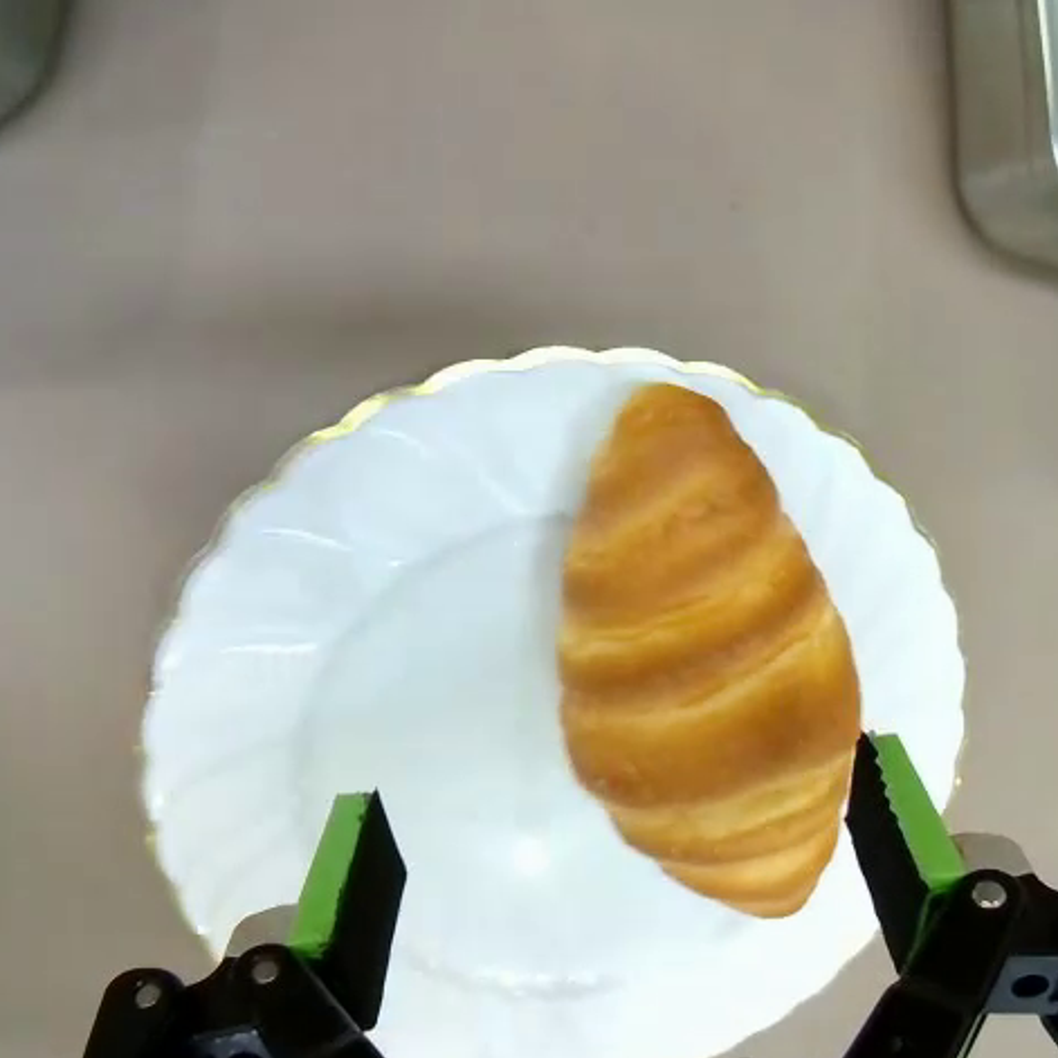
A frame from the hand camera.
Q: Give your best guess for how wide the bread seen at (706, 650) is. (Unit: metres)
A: Something like 0.066m.
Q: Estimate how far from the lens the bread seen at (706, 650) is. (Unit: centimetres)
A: The camera is 16.1cm from the bread seen at (706, 650).
